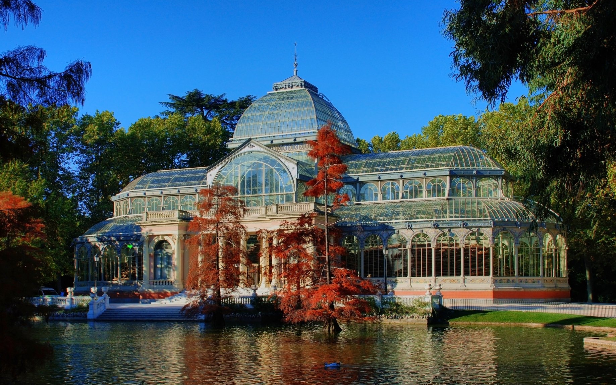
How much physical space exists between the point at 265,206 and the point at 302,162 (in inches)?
225

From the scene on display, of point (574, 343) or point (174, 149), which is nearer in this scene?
point (574, 343)

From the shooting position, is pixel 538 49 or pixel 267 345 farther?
pixel 267 345

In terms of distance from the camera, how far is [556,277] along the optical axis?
49.6m

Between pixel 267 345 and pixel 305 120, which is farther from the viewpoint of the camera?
pixel 305 120

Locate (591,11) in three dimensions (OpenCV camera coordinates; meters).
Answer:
(7.55, -4.82, 18.40)

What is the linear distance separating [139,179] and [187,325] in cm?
2479

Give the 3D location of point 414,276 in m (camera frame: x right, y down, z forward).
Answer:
(7.57, 5.97, 48.86)

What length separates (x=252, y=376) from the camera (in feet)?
69.3

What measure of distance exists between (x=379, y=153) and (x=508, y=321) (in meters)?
22.8

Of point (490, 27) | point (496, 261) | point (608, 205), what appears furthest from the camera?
point (496, 261)

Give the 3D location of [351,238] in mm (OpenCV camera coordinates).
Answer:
(3278, 3416, 51491)

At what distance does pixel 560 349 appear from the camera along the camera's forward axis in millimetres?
26395

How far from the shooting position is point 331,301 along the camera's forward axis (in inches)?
1235

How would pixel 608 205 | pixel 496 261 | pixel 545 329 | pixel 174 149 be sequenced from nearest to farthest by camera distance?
pixel 608 205 < pixel 545 329 < pixel 496 261 < pixel 174 149

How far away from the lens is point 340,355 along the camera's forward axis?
2490 centimetres

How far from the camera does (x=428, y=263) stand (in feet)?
159

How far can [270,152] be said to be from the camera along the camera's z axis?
52793mm

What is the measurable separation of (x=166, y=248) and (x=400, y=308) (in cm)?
2219

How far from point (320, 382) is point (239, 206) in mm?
20783

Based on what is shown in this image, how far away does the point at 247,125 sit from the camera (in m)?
59.4

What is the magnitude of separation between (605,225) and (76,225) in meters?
43.2

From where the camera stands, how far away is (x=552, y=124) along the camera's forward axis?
20.4 meters
